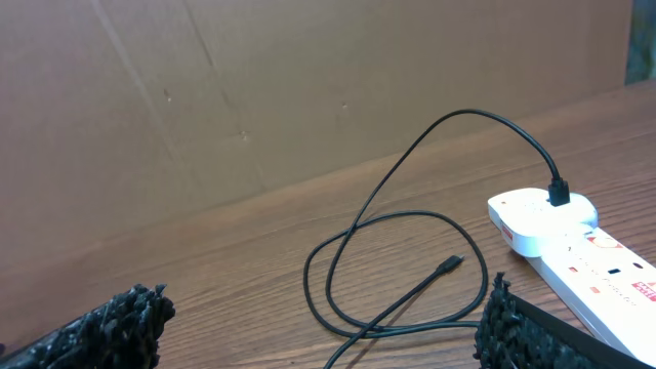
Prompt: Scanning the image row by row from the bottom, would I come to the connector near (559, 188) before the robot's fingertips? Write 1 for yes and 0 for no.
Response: 0

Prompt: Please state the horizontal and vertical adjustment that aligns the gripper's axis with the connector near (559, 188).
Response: 19.4 centimeters to the right, 4.7 centimeters down

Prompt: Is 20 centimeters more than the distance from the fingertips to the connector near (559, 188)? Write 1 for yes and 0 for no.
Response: 0

